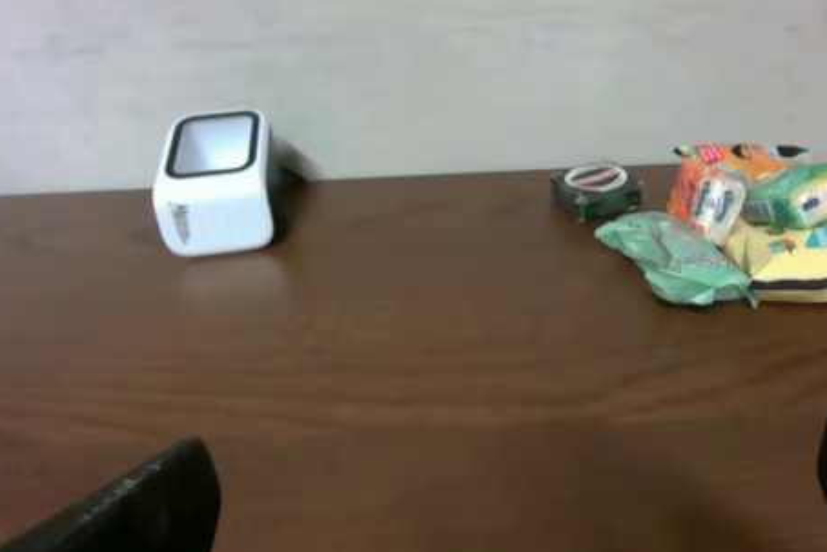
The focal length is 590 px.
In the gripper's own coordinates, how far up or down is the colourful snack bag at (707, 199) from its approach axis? 6.7 cm down
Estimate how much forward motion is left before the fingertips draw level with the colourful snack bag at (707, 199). About 34.2 cm
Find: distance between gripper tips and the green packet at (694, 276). About 32.3 cm
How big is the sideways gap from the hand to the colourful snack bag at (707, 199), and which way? 14.9 cm right
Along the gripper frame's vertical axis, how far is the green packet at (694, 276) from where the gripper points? 9.9 cm down
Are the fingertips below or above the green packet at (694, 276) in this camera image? Below
